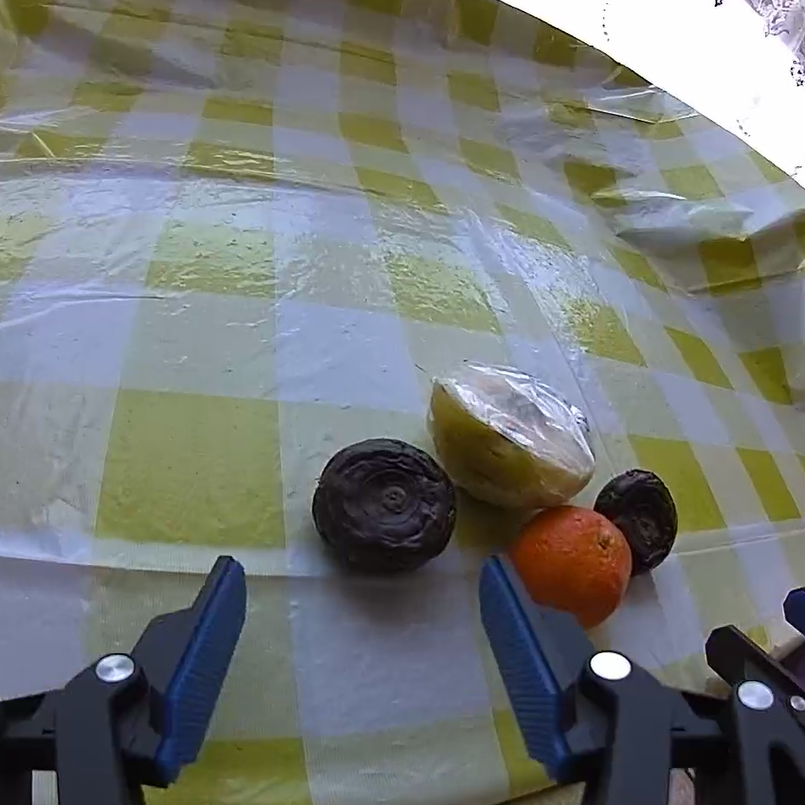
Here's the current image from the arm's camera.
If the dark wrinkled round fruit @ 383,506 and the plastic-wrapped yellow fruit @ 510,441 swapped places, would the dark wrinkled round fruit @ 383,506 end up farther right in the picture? yes
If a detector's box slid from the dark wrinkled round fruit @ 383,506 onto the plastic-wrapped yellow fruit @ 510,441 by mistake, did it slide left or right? right
